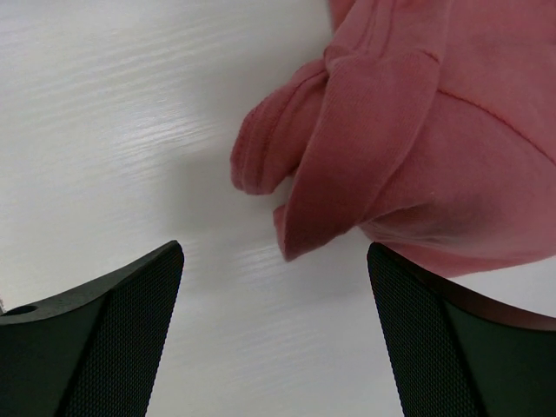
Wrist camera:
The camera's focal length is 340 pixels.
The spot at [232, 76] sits 173 mm from the camera.
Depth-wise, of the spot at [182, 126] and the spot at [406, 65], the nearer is the spot at [406, 65].
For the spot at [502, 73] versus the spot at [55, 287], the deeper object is the spot at [55, 287].
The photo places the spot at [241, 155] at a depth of 105 mm.
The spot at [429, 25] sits 104 mm from the camera.
